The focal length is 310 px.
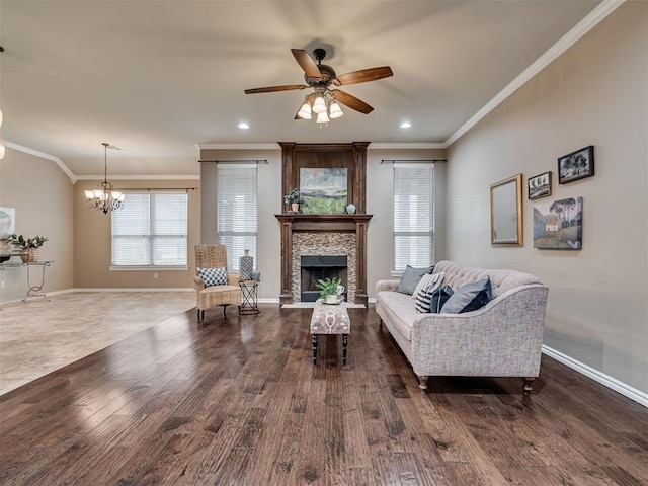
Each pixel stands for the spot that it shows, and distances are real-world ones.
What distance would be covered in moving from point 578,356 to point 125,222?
9.02m

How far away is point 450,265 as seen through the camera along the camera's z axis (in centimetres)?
400

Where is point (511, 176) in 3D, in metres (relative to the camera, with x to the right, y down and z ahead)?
(2.29, -0.81, 3.80)

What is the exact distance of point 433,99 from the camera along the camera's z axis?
13.7 feet

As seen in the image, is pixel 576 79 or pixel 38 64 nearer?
pixel 576 79

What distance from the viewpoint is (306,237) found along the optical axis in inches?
238

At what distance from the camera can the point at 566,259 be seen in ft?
9.61

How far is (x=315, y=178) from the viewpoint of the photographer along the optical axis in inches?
239

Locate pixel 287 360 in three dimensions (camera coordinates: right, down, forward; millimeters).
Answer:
(-365, 1164, 3078)

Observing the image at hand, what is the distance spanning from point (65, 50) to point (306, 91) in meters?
2.48

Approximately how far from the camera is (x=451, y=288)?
321 centimetres

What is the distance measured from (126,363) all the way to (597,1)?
5095 millimetres

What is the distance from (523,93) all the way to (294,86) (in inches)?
104

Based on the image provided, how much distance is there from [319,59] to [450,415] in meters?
3.27

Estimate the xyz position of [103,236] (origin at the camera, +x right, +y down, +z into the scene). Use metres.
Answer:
(-5.52, -0.16, 7.82)

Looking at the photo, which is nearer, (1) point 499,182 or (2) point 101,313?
(1) point 499,182

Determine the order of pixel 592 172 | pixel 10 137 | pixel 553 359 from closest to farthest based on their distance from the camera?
pixel 592 172
pixel 553 359
pixel 10 137

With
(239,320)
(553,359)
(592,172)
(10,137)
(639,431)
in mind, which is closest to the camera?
(639,431)

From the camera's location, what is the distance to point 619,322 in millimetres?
2398

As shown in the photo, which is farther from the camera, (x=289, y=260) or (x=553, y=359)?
(x=289, y=260)

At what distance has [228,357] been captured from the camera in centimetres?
315

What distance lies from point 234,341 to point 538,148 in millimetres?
4014

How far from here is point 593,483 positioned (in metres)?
1.47
